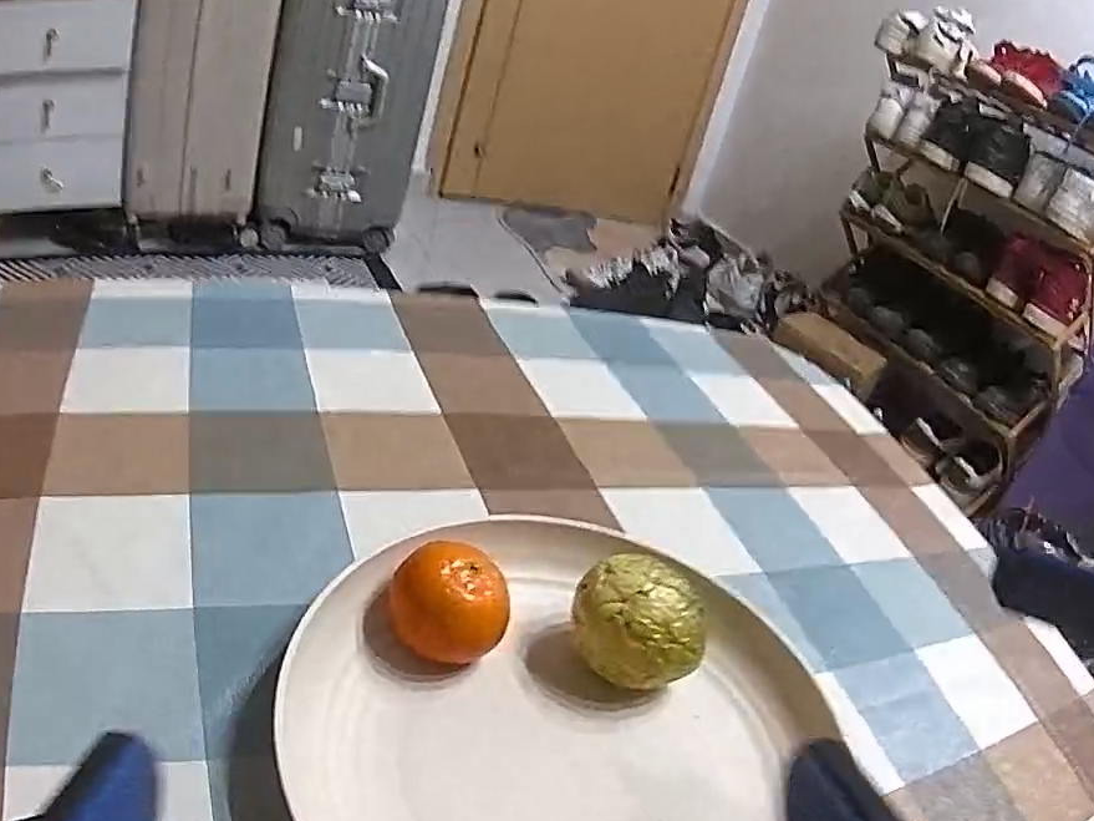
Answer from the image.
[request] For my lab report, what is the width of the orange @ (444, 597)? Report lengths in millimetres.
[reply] 41 millimetres
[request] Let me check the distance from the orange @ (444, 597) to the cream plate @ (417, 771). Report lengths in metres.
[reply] 0.058 metres
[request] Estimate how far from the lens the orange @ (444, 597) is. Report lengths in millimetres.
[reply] 252 millimetres
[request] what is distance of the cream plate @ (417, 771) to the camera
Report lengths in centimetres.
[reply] 23.5 centimetres
